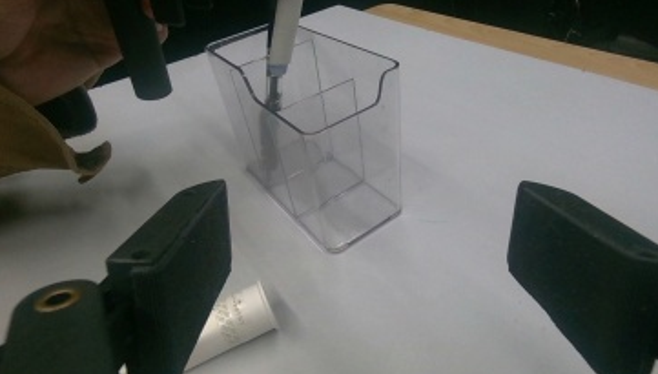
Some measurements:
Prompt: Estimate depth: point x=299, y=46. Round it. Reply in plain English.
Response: The depth is 25 centimetres.

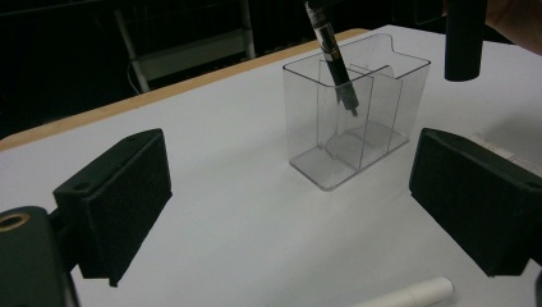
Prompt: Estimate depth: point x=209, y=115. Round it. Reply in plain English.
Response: The depth is 39 centimetres.

